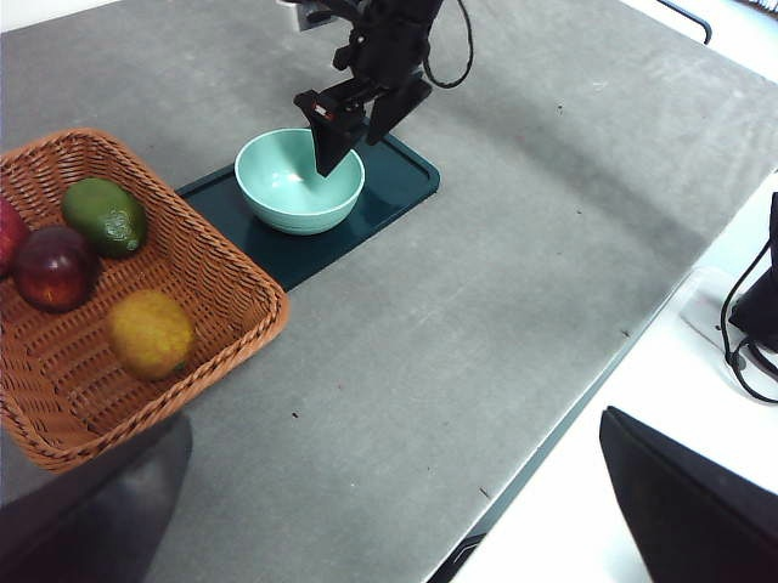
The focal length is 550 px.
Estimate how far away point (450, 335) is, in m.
0.499
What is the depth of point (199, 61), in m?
0.699
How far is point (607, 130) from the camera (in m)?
0.725
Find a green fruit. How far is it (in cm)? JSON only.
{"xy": [106, 216], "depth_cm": 45.2}
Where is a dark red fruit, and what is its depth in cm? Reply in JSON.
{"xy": [56, 266], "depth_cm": 41.6}
